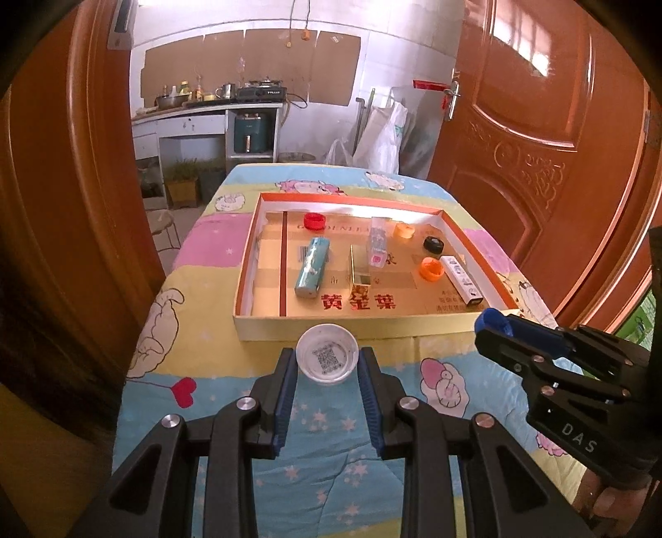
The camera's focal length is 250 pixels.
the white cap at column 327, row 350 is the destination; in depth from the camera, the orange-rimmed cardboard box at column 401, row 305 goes closer
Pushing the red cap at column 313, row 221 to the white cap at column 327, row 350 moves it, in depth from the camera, closer
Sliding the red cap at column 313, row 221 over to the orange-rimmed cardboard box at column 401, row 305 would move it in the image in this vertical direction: down.
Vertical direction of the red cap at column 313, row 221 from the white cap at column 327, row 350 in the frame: up
